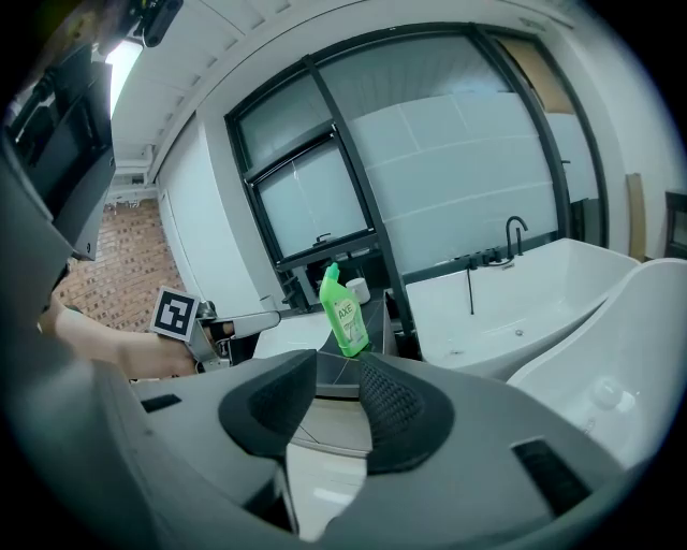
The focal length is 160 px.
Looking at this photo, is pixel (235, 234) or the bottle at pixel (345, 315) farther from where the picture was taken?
pixel (235, 234)
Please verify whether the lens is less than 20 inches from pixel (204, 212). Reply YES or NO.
NO
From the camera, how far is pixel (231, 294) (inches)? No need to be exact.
49 inches
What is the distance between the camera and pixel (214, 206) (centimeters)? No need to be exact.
101 centimeters
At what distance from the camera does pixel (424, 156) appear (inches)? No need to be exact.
35 inches
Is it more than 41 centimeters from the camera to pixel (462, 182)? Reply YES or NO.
YES
